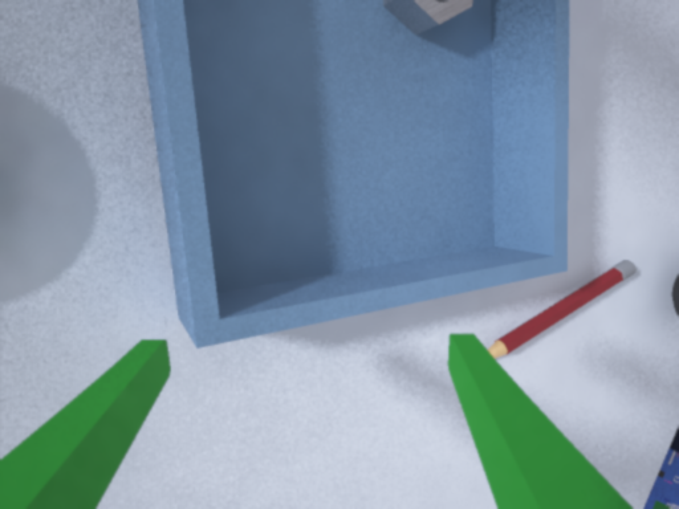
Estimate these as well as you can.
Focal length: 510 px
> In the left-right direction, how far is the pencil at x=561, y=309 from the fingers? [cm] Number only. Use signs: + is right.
12.5
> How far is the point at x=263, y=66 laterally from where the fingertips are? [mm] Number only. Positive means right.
-21
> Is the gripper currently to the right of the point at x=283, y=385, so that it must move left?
yes
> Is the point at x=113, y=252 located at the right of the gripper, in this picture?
no
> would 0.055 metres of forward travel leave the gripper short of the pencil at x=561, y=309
yes
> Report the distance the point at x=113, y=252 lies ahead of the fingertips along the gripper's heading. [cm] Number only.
5.4
